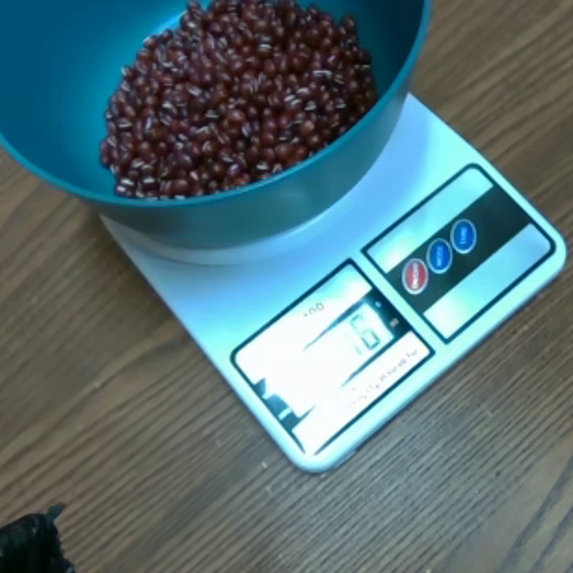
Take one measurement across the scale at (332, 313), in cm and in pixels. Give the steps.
Real size: about 15.1 cm
Edges: (206, 355), (466, 143)
Size in pixels = sqrt((466 - 206)^2 + (355 - 143)^2) = 335 px
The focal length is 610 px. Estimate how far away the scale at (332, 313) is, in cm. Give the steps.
Distance from the camera = focal length * real size / size in pixels = 610 * 15.1 / 335 = 27.5 cm
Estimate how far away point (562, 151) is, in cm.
29.8
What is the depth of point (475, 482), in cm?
24.8
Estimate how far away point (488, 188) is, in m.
0.27
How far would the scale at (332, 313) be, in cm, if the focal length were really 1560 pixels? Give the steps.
Distance from the camera = focal length * real size / size in pixels = 1560 * 15.1 / 335 = 70.3 cm
